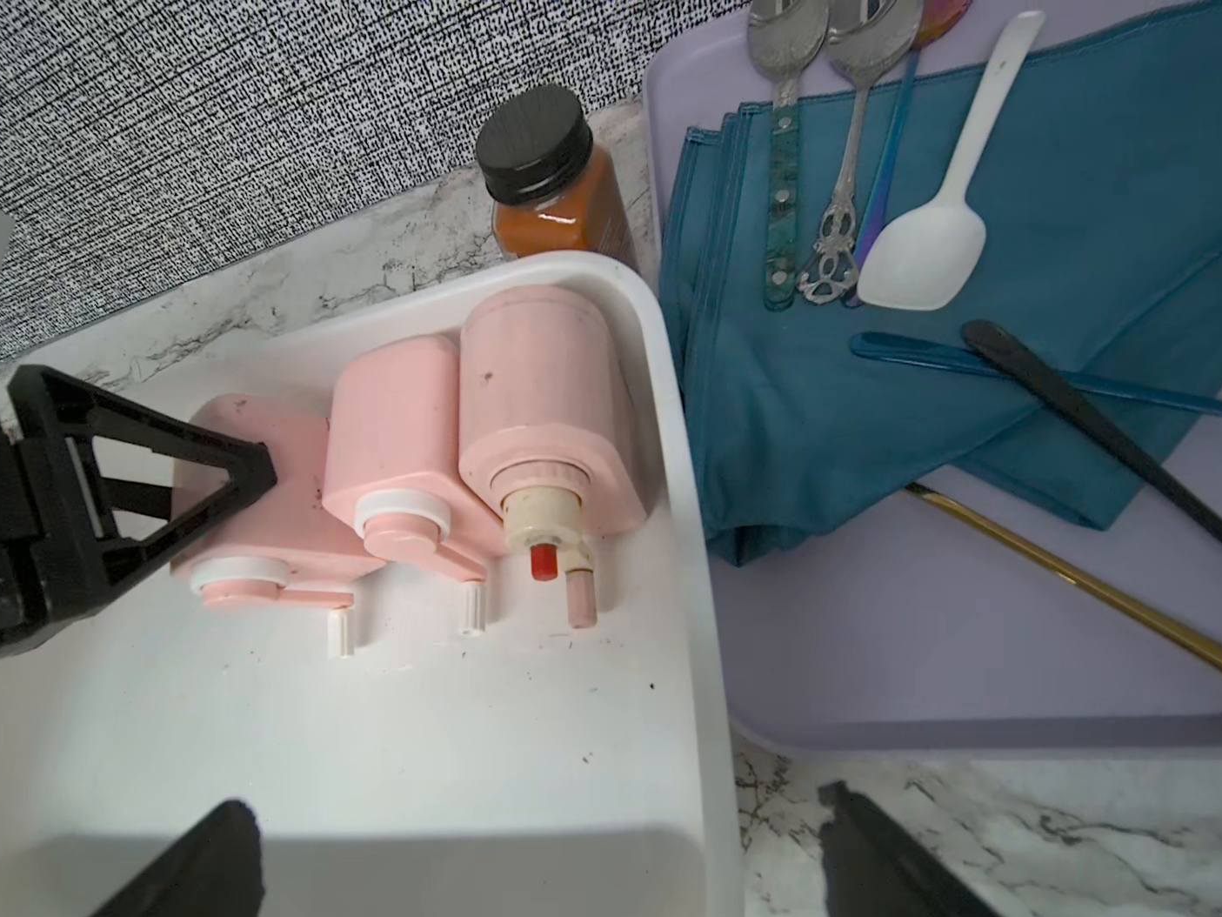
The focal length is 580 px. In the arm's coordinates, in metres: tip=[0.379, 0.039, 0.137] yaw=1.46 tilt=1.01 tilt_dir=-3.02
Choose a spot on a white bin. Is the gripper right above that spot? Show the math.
White bin: at (485, 788)
Going straight down, the gripper lands at: (666, 848)
Offset right in the picture ≈ -0.069 m
Offset up in the picture ≈ 0.018 m
Picture right, in the arm's axes = (cos(yaw), sin(yaw)) = (cos(1.46), sin(1.46)) = (0.111, 0.994)
Picture up, in the arm's axes = (-sin(yaw), cos(yaw)) = (-0.994, 0.111)
Move = offset right × picture right + offset up × picture up = -0.069 × (0.111, 0.994) + 0.018 × (-0.994, 0.111) = (-0.026, -0.067) m
Target = tip + move = (0.379, 0.039) + (-0.026, -0.067) = (0.353, -0.028) m
Distance to move = √((-0.026)² + (-0.067)²) = 0.072 m
Lined up (within 0.02 m)? 0.072 ≥ 0.02, so no
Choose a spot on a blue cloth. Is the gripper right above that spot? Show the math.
Blue cloth: at (1176, 171)
Going straight down, the gripper lands at: (666, 848)
Offset right in the picture ≈ 0.214 m
Offset up in the picture ≈ 0.207 m
Picture right, in the arm's axes = (cos(yaw), sin(yaw)) = (cos(1.46), sin(1.46)) = (0.111, 0.994)
Picture up, in the arm's axes = (-sin(yaw), cos(yaw)) = (-0.994, 0.111)
Move = offset right × picture right + offset up × picture up = 0.214 × (0.111, 0.994) + 0.207 × (-0.994, 0.111) = (-0.182, 0.236) m
Target = tip + move = (0.379, 0.039) + (-0.182, 0.236) = (0.197, 0.275) m
Distance to move = √((-0.182)² + 0.236²) = 0.298 m
Lined up (within 0.02 m)? 0.298 ≥ 0.02, so no
